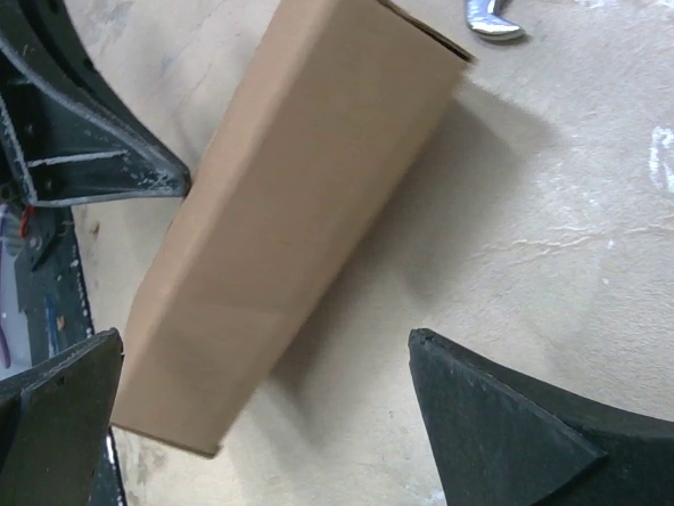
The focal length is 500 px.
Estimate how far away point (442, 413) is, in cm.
12.0
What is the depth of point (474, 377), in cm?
10.1
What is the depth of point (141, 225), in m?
0.371
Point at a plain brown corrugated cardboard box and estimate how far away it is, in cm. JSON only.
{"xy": [354, 72], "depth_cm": 16.0}
